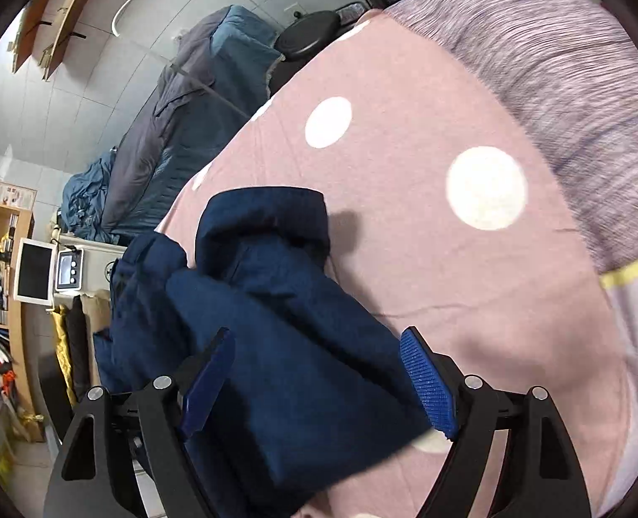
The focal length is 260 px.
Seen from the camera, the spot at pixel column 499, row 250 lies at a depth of 5.7 inches.
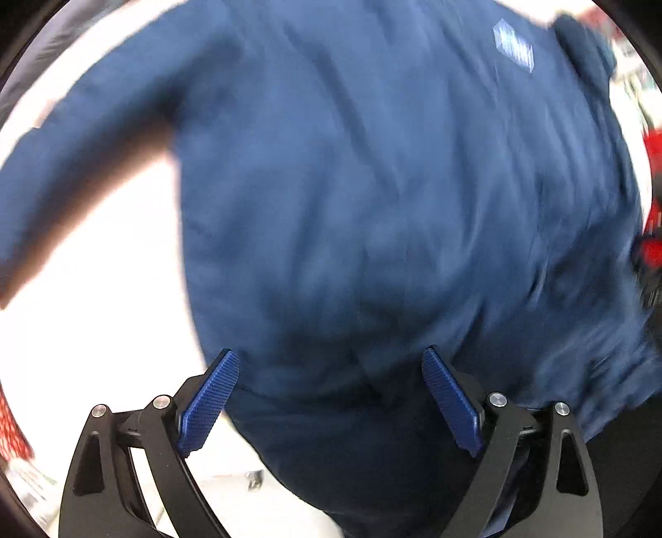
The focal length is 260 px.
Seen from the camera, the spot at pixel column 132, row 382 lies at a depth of 5.3 inches.
